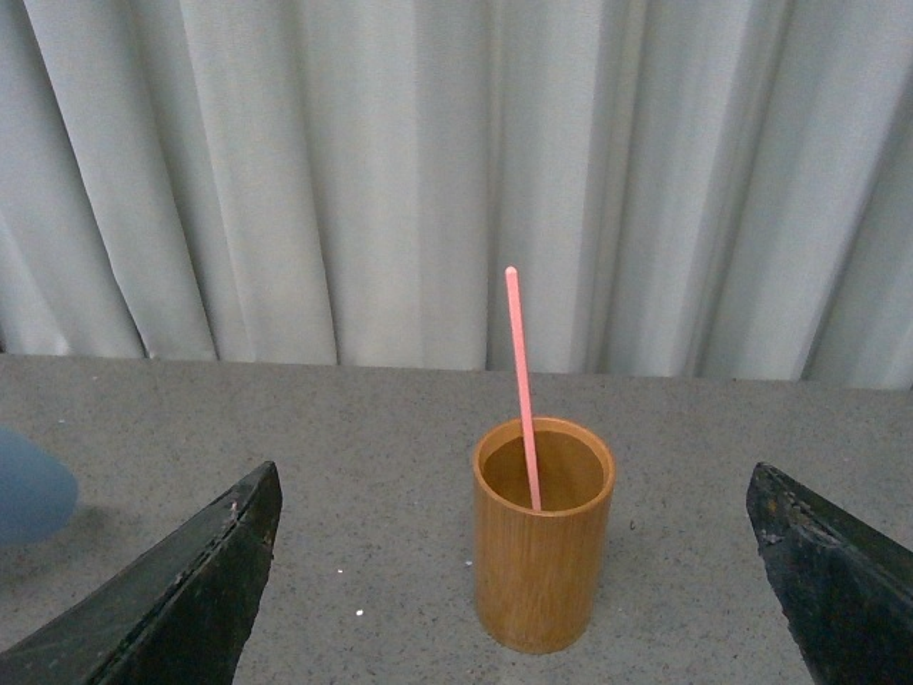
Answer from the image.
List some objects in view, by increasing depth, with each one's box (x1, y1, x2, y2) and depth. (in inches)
1. brown cup: [474, 417, 615, 654]; 12.5 in
2. pink straw: [505, 265, 541, 511]; 13.6 in
3. white curtain: [0, 0, 913, 388]; 20.9 in

